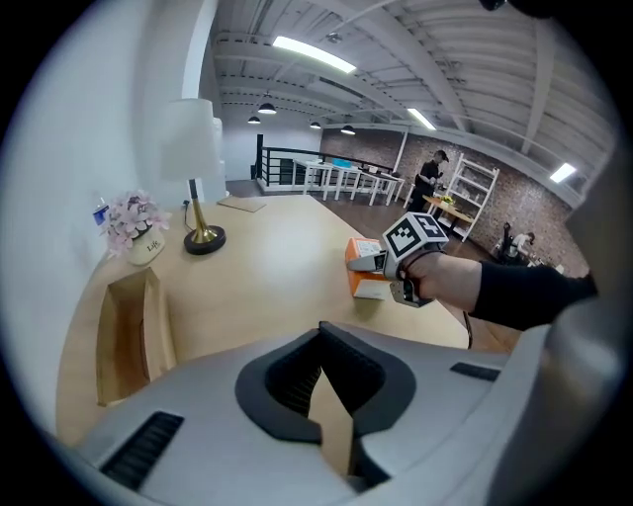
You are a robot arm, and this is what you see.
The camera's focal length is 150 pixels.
Of the two, the spot at pixel (367, 233) and the spot at pixel (327, 138), the one nearest the camera is the spot at pixel (367, 233).
Out of the spot at pixel (284, 313) and the spot at pixel (317, 231), the one further from the camera is the spot at pixel (317, 231).
The camera's distance to the spot at pixel (369, 205) comes out to 3.515 m.
From the viewpoint of this photo, the spot at pixel (199, 309) is 0.235 m away.
The distance from the camera to the spot at pixel (345, 284) is 0.357 m.
The direct distance between the spot at pixel (369, 205) and the spot at pixel (317, 231) works out to 3.422 m.
